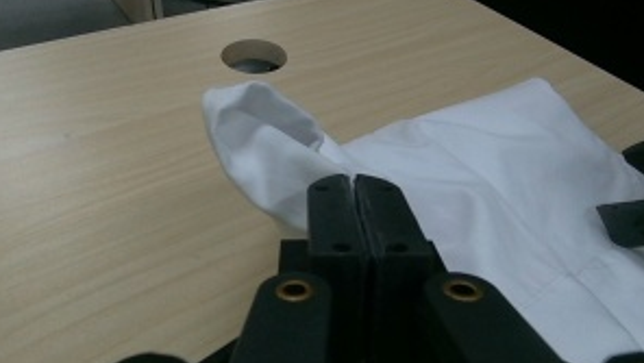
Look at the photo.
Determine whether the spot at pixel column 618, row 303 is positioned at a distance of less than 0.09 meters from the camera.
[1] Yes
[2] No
[2] No
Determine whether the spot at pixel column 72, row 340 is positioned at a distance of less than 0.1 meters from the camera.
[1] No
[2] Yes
[1] No
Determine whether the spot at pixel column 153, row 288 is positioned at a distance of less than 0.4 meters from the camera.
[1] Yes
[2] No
[1] Yes
